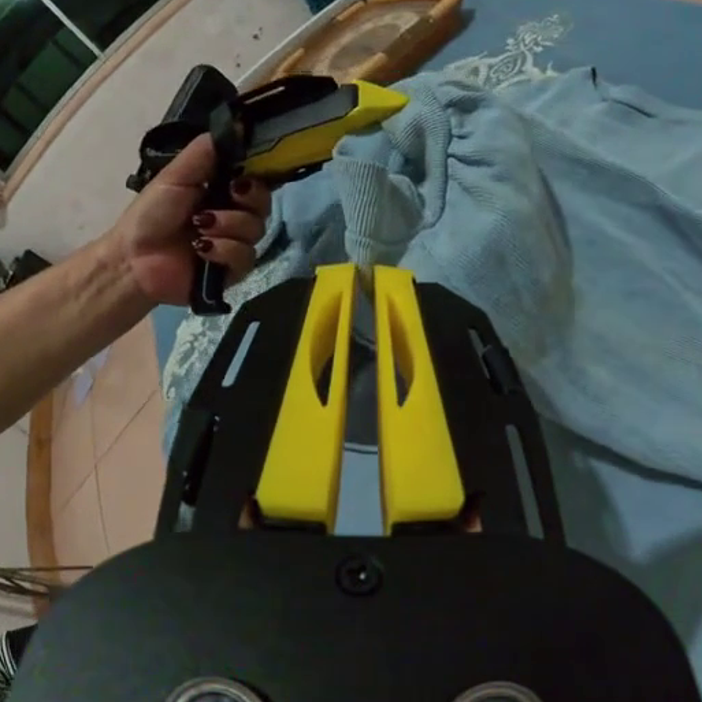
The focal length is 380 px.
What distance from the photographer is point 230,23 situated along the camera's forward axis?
1.865 metres

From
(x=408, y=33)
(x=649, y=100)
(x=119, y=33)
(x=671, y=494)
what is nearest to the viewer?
(x=671, y=494)

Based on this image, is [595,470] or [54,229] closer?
[595,470]

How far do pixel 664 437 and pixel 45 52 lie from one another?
10.925 ft

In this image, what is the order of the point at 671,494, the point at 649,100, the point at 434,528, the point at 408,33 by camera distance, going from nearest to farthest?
the point at 434,528 → the point at 671,494 → the point at 649,100 → the point at 408,33

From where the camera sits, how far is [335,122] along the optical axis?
0.600ft

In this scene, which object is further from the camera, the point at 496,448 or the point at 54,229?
the point at 54,229

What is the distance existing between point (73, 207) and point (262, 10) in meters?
1.922

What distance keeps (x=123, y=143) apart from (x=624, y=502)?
2.941 metres

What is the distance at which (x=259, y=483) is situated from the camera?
67 mm

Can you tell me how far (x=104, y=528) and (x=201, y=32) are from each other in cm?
289.7

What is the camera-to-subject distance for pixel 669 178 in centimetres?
21.8

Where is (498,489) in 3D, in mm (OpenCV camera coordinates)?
(27, 26, 66)

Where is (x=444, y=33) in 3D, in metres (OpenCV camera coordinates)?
(0.154, -0.510, 0.473)

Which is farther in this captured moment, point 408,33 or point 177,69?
point 177,69

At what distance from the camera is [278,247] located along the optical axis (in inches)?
18.10

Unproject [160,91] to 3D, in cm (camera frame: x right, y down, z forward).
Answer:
(-130.0, -166.8, 197.3)

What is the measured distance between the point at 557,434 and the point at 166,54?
2.858m

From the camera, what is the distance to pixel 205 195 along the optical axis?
0.218 meters

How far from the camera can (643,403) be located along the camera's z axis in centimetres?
19.1

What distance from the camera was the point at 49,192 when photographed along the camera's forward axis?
6.621 ft

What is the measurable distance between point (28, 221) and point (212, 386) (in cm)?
312.3

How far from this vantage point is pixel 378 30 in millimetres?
550
